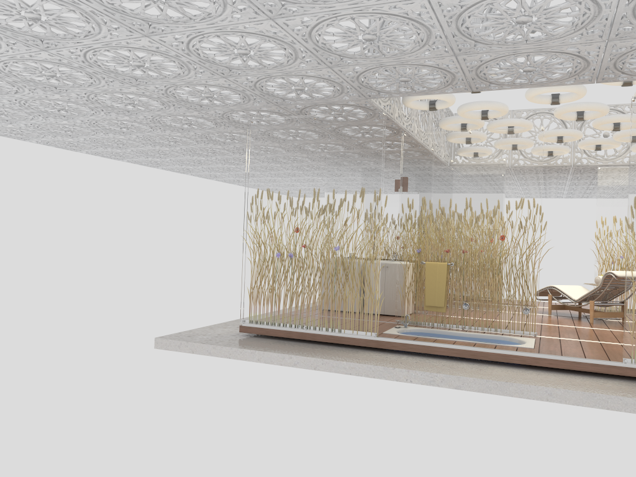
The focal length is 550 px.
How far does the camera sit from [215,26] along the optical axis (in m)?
4.47

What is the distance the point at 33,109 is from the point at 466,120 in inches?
249

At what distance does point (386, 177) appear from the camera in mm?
8894

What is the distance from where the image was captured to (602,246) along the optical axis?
9.90 meters

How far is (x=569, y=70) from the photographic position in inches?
208

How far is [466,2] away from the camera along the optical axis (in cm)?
386

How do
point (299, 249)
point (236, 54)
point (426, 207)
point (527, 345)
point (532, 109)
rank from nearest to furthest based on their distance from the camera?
point (236, 54), point (527, 345), point (299, 249), point (426, 207), point (532, 109)

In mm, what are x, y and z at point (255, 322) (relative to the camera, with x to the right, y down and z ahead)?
(-786, 1052, 6936)

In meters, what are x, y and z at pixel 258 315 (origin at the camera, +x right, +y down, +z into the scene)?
(-0.75, 0.97, 6.92)

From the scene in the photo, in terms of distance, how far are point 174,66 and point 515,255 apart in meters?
4.61

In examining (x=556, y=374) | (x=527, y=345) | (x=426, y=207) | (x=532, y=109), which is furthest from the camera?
(x=532, y=109)

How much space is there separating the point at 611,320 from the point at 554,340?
2.77 metres

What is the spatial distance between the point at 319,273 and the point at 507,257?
2416mm

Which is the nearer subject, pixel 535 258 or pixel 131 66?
pixel 131 66

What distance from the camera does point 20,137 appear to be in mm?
10161

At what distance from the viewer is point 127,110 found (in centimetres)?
764

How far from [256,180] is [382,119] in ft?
5.78

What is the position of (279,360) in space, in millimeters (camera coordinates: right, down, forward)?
(-426, 1340, 6046)

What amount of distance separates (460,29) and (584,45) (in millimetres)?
1136

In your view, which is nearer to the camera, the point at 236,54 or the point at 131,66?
the point at 236,54

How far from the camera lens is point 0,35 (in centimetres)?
485

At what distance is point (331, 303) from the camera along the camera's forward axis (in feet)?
21.5

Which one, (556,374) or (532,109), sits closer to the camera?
(556,374)
